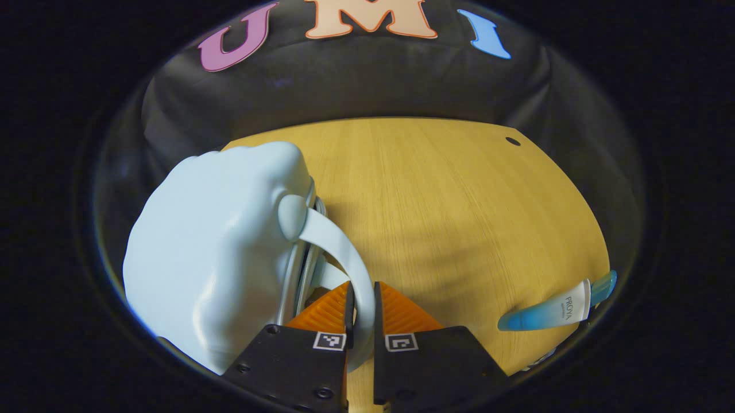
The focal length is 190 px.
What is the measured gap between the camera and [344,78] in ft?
1.248

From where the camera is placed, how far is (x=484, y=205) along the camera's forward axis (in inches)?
10.71

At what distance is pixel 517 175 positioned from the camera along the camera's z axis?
0.318 meters

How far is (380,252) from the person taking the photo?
23.5cm

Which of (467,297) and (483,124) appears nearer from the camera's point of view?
(467,297)

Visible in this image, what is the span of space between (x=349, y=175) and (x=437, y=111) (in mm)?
416

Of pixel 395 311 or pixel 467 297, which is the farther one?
pixel 467 297

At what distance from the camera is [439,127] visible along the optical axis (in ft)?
1.498

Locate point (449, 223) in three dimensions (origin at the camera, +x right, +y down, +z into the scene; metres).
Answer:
(0.122, 0.024, 0.255)

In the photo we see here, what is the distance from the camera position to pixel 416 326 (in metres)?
0.078

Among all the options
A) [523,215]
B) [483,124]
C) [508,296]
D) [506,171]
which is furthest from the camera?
[483,124]

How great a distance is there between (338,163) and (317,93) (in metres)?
0.291

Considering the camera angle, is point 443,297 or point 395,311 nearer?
point 395,311

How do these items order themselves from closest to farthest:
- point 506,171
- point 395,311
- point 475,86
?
point 395,311, point 506,171, point 475,86

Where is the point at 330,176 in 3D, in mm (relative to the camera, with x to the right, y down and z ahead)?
(-69, -70, 335)

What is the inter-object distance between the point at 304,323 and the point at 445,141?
47.5cm

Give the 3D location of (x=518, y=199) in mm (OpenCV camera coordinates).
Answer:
(302, -24, 274)

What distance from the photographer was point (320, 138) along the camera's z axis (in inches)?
17.21

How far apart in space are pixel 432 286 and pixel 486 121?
67.1cm

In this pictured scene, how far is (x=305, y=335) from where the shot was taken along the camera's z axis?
0.204 ft

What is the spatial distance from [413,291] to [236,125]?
73.4 centimetres

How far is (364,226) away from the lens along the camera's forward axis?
26.1cm

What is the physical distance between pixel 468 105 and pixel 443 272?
1.955 feet
